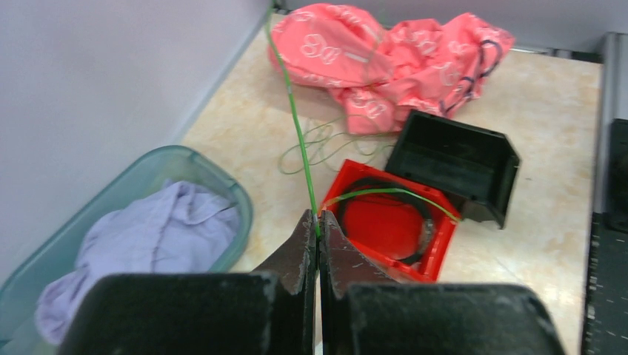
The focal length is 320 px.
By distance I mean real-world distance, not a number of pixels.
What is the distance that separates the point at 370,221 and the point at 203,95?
1.519ft

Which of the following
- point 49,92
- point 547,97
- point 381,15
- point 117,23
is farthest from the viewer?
point 381,15

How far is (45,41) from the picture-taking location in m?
0.421

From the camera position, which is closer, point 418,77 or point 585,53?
point 418,77

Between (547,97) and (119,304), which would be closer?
(119,304)

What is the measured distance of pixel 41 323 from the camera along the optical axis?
1.410 feet

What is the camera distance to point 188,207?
499mm

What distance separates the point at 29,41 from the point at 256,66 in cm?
39.4

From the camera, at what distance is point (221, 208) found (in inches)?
20.34

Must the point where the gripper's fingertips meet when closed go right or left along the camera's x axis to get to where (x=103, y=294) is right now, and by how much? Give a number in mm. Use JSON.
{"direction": "left", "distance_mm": 23}

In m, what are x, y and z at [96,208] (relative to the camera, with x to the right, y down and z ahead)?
(-0.355, 0.049, 0.505)

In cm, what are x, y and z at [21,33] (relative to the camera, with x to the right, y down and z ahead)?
(-37.3, -18.1, 39.8)

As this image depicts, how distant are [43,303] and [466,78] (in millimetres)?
718

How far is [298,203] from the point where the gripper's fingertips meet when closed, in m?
0.394

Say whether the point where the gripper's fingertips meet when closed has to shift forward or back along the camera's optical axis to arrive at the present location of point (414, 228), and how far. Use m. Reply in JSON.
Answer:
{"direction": "forward", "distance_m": 0.334}

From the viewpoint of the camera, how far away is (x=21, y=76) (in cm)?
40.9

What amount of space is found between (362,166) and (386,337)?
0.441 metres

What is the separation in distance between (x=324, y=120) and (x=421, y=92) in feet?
0.619

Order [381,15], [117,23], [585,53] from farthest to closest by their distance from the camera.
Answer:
[381,15] → [585,53] → [117,23]

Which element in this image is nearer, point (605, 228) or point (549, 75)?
point (605, 228)

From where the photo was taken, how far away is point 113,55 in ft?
1.663

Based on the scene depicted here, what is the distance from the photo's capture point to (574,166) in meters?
0.501

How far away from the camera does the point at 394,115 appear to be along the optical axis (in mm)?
537

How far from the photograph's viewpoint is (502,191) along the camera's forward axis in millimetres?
457

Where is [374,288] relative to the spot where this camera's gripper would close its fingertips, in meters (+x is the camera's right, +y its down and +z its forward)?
(0.006, -0.008, -0.115)

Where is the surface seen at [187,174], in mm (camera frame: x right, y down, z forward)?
(-224, -6, 545)

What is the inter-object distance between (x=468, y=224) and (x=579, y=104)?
310 millimetres
